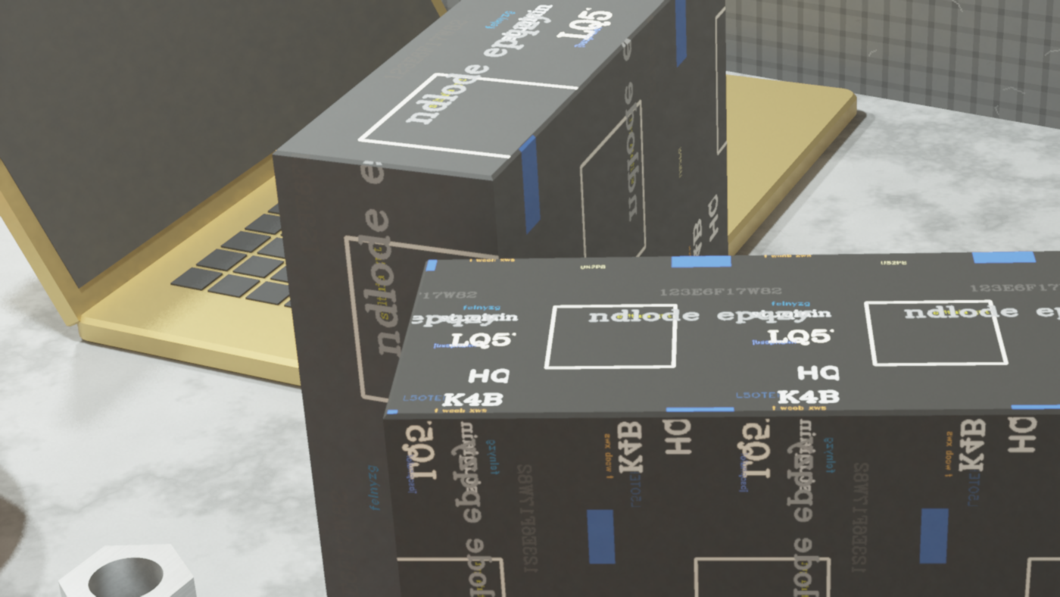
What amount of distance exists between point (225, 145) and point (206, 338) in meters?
0.148

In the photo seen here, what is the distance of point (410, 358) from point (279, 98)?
0.594 metres

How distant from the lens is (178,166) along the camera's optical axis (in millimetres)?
913

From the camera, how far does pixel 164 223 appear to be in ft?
2.941

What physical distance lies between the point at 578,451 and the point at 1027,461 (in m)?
0.083

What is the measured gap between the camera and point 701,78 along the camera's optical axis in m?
0.595

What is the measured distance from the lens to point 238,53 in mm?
965

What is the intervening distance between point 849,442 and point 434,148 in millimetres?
140

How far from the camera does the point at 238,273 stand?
2.857 ft

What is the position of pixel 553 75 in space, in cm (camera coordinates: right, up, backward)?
(0.6, 5.6, -51.2)

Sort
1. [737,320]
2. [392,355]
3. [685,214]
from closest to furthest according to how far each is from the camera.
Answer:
[737,320], [392,355], [685,214]

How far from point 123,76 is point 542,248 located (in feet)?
1.496

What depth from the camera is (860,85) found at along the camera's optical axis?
3.411 ft

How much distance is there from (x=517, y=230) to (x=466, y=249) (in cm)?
1.4

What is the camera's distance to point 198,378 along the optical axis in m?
0.817

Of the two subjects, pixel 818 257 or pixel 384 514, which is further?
pixel 384 514

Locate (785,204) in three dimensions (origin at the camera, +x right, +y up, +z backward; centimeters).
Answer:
(11.7, 4.3, -93.0)

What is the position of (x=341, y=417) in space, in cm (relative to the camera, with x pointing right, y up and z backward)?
(-4.7, -2.9, -50.7)

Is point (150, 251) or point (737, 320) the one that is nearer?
point (737, 320)

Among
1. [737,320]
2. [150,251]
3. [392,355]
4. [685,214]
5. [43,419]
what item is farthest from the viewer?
[150,251]

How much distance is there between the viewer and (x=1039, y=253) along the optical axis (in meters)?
0.428

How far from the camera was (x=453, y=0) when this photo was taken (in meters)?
1.163

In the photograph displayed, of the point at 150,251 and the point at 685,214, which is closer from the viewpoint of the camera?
the point at 685,214
